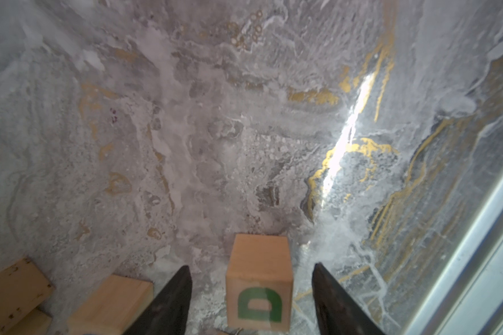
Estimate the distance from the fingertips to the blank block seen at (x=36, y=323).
approx. 0.165 metres
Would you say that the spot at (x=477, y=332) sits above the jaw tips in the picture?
no
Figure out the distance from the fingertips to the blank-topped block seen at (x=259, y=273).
approx. 0.014 metres
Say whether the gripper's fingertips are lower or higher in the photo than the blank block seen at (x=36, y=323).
higher
